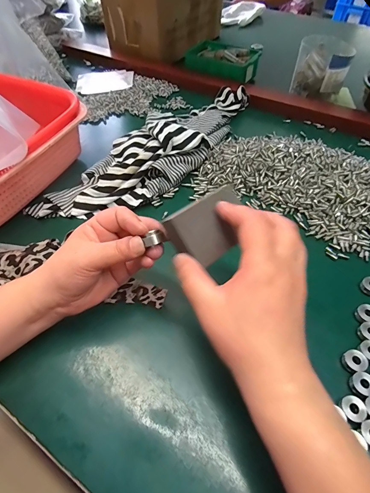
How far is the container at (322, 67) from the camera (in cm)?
57.4
